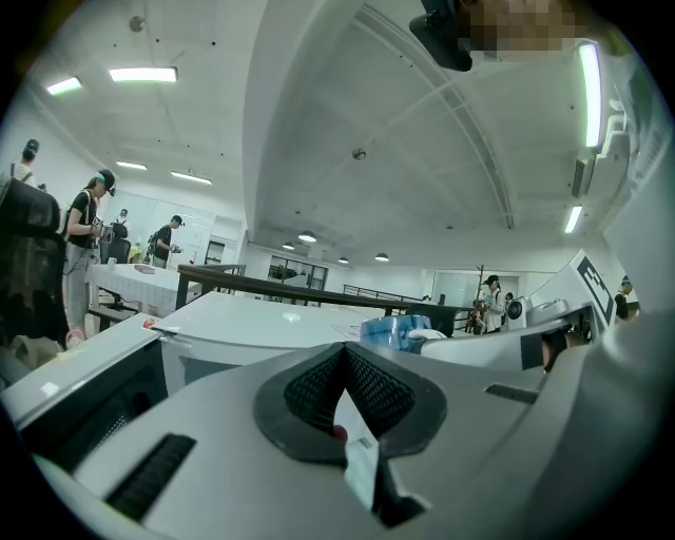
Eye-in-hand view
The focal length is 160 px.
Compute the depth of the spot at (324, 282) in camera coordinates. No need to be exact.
20 feet

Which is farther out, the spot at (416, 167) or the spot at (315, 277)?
The spot at (315, 277)

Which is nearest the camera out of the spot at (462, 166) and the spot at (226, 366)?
The spot at (226, 366)

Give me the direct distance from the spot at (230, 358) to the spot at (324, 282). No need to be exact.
20 feet

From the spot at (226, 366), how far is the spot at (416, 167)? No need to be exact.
11 feet

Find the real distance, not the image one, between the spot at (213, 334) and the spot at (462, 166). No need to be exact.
12 feet

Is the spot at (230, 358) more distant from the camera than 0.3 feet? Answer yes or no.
Yes

